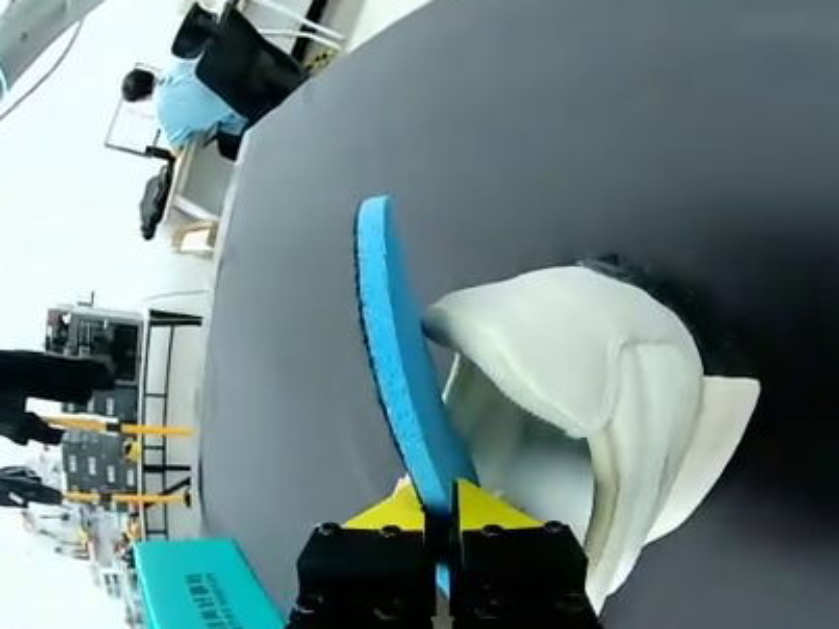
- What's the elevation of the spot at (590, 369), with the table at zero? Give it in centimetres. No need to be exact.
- It's 10 centimetres up.
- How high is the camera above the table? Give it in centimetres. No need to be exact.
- It's 19 centimetres up.
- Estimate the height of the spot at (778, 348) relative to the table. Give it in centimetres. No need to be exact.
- It's 0 centimetres up.
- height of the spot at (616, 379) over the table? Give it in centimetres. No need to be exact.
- It's 10 centimetres up.
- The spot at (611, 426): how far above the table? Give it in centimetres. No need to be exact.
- It's 9 centimetres up.
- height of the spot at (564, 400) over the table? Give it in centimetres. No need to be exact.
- Its height is 11 centimetres.
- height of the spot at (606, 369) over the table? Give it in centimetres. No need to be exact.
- Its height is 10 centimetres.
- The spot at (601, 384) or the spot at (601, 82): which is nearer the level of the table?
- It's the spot at (601, 82).
